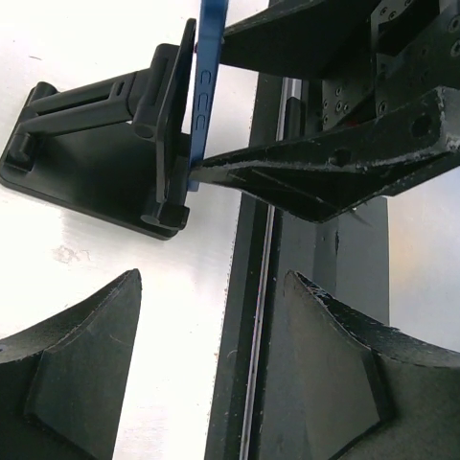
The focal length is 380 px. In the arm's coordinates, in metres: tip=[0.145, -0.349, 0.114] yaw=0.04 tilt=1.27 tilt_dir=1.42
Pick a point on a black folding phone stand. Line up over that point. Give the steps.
Black folding phone stand: at (97, 149)
Where the gripper would land: (129, 310)
Offset right in the image ≈ -0.032 m
Offset up in the image ≈ 0.100 m
Image right, in the arm's axes = (cos(yaw), sin(yaw)) = (cos(0.04), sin(0.04)) = (0.999, 0.040)
Image up, in the arm's axes = (-sin(yaw), cos(yaw)) = (-0.040, 0.999)
Move = offset right · image right + offset up · image up = -0.032 · (0.999, 0.040) + 0.100 · (-0.040, 0.999) = (-0.036, 0.099) m
New position = tip + move = (0.145, -0.349) + (-0.036, 0.099) = (0.109, -0.250) m
Length of the move = √((-0.036)² + 0.099²) = 0.105 m
Lined up before moving (within 0.02 m)? 0.105 ≥ 0.02, so no
